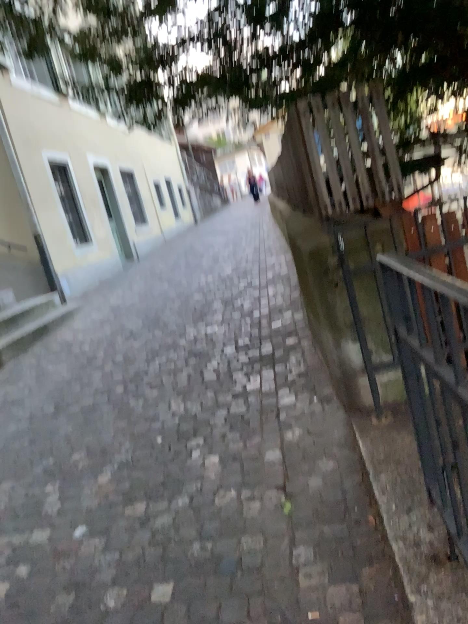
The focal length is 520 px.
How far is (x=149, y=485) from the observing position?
252 cm

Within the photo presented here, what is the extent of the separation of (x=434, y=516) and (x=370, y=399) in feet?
3.44

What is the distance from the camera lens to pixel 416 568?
4.92 feet

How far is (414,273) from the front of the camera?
114 cm

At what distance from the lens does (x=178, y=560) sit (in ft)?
6.44

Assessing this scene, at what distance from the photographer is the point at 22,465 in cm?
296

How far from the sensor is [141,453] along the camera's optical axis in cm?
285

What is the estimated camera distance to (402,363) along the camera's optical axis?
1350mm

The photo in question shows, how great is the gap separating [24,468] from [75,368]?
1.33 metres

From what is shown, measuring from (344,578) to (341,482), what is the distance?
0.47m

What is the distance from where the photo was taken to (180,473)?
2.56m

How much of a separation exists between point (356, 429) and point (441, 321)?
1.52 m

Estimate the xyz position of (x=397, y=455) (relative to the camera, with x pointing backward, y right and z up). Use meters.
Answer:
(-2.18, 0.69, -0.63)

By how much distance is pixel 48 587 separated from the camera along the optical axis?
2.03m

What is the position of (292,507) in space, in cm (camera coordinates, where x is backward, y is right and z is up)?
(-207, 24, -80)

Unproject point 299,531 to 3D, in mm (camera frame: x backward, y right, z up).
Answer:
(-1936, 250, -842)
